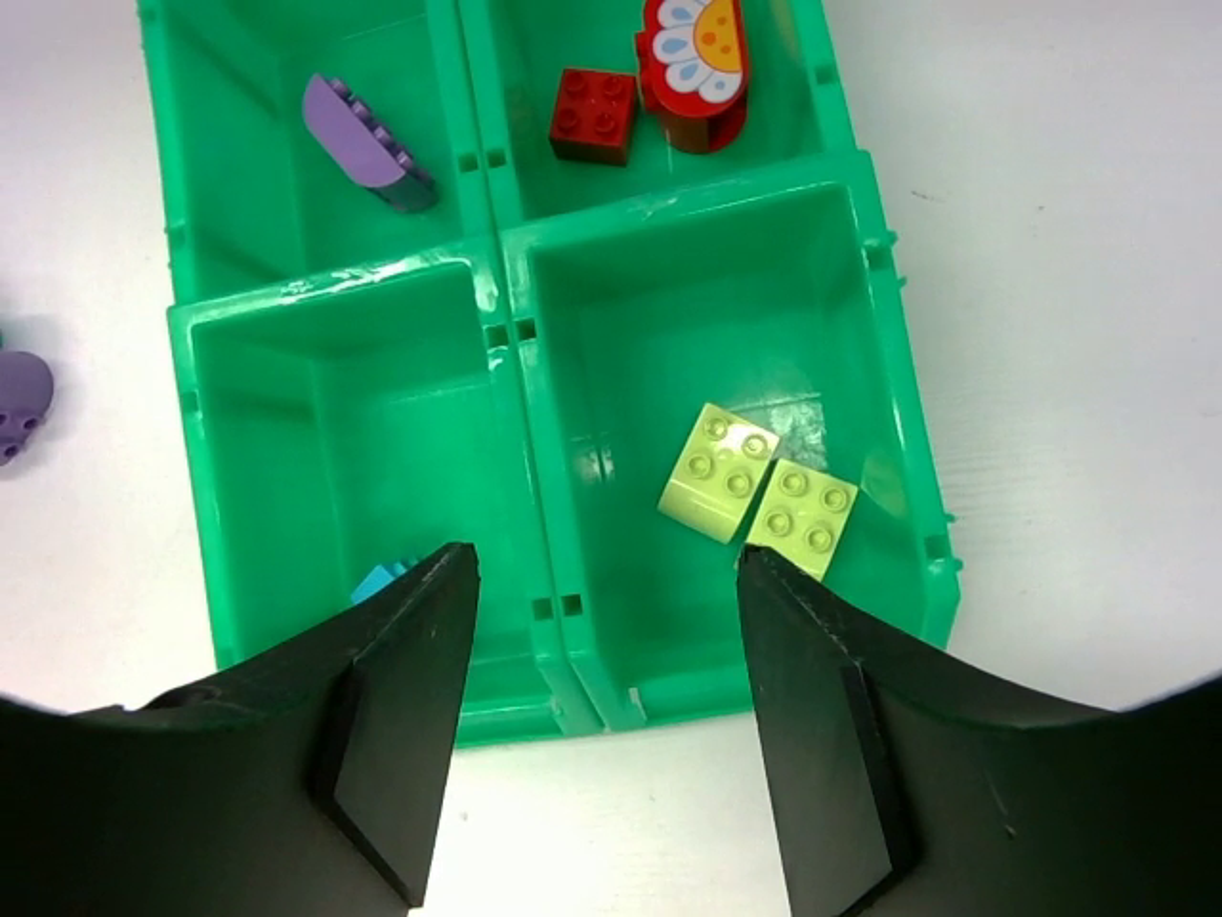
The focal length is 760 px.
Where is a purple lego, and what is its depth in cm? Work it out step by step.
Location: (365, 140)
Opposite edges: (340, 169), (386, 128)
Size in the image = √((386 - 340)² + (169 - 128)²) = 62 px
Physical size ≈ 2.5 cm
Distance = focal length · physical size / size in the image = 760 · 2.5 / 62 = 30.6 cm
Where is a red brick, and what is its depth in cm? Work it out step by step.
Location: (594, 113)
Opposite edges: (588, 160), (599, 71)
Size in the image = √((599 - 588)² + (160 - 71)²) = 90 px
Physical size ≈ 3.5 cm
Distance = focal length · physical size / size in the image = 760 · 3.5 / 90 = 29.6 cm
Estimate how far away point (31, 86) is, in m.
0.376
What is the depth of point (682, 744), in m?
0.304
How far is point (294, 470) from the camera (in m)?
0.301
